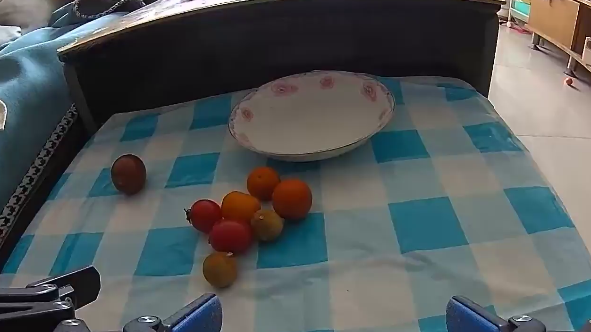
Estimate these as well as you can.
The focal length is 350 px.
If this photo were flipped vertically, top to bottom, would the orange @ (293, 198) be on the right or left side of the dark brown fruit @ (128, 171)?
right
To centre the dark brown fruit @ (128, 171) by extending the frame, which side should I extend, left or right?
left
